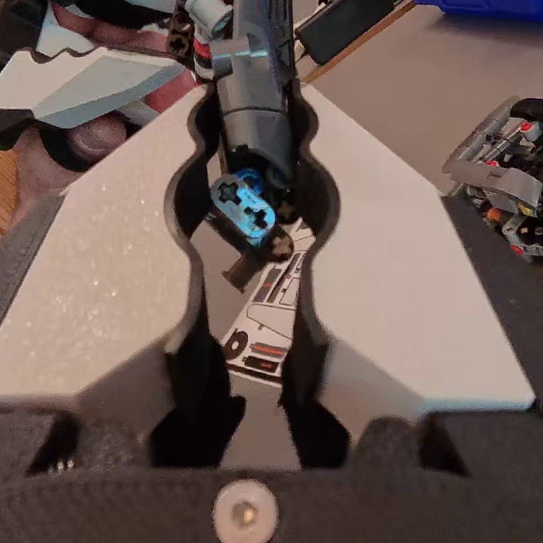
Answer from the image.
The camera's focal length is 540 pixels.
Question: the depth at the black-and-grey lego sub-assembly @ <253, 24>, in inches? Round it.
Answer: around 4 inches

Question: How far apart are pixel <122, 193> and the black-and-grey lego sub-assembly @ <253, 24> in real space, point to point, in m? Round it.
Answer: around 0.05 meters

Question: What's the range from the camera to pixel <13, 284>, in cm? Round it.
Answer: around 8 centimeters

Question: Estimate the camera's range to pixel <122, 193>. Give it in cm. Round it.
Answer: around 9 centimeters

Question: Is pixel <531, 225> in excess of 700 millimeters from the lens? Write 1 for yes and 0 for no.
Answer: 0

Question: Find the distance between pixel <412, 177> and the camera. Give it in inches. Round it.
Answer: around 4 inches

